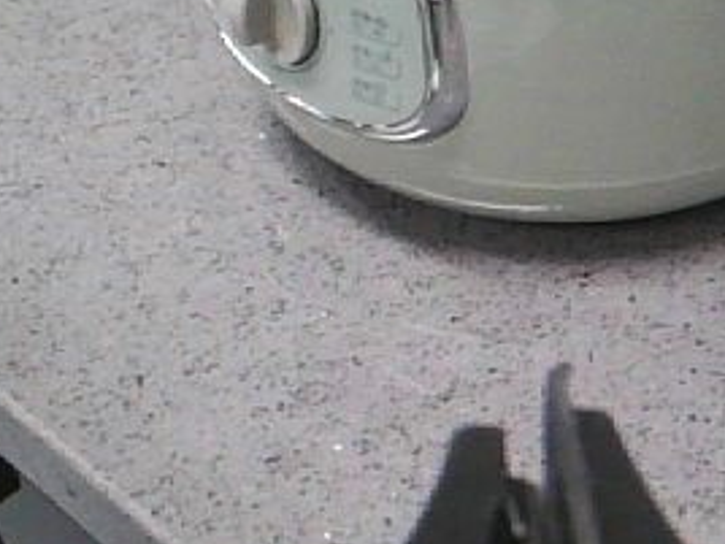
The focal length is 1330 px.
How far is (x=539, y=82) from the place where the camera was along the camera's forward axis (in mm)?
378

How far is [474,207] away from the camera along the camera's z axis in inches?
16.63

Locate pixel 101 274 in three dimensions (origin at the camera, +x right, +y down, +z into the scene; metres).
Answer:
(-0.084, 0.000, 0.449)

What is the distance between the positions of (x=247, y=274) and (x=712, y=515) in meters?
0.17

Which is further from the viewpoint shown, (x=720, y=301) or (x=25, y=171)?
(x=25, y=171)

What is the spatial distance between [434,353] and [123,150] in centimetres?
15.4

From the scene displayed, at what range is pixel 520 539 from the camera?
0.313 feet

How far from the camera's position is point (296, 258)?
1.463 ft

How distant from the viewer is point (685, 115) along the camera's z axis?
38.7 cm

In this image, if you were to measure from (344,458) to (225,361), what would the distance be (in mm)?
54

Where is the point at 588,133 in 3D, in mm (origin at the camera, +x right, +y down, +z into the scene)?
(67, -41, 390)

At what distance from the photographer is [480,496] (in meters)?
0.10

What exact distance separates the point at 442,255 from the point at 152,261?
0.10 metres

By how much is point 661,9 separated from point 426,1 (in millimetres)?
66

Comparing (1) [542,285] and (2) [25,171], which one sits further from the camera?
(2) [25,171]

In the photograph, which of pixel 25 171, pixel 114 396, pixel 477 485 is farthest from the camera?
pixel 25 171

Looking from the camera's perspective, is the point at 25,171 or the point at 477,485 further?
the point at 25,171

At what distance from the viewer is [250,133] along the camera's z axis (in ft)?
1.63

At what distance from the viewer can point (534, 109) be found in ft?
1.26

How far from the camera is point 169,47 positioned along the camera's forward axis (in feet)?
1.77

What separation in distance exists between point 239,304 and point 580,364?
0.362 feet

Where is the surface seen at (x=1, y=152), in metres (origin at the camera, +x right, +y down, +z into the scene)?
(-0.130, -0.044, 0.499)

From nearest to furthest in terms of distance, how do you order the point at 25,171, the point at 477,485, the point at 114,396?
1. the point at 477,485
2. the point at 114,396
3. the point at 25,171
